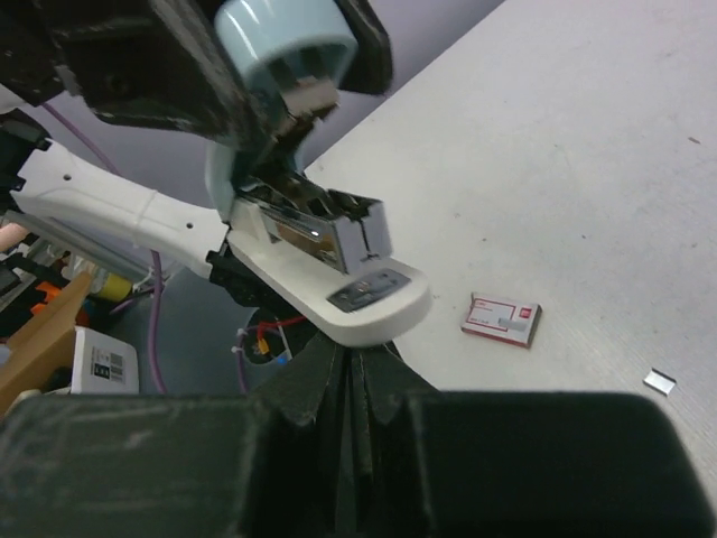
(1) 100 cm: is the surface at (453,371) farther than that from the camera?
Solution: no
(2) Estimate the true distance between the surface at (453,371) and the surface at (206,290). (in cm)
Solution: 45.1 cm
(3) Find the distance between the surface at (561,33) and the surface at (322,306). (in cm)
Solution: 61.3 cm
(4) From where this photo was taken, how far away is the surface at (561,33) (cm)?
Solution: 56.4 cm
(5) How much distance separates the camera from the surface at (508,364) (cm)?
Solution: 39.7 cm
